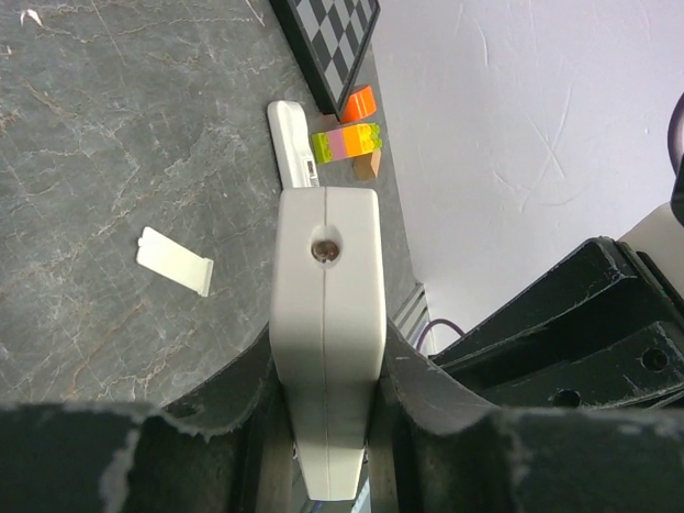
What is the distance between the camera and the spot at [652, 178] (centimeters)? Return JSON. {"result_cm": 68.3}
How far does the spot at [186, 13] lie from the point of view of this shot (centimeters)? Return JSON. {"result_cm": 33.8}
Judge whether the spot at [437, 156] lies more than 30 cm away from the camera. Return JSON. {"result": true}
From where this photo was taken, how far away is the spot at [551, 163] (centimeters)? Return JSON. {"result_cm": 72.6}
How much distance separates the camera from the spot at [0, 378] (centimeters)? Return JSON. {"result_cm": 20.1}
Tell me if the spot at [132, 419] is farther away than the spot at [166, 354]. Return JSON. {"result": false}
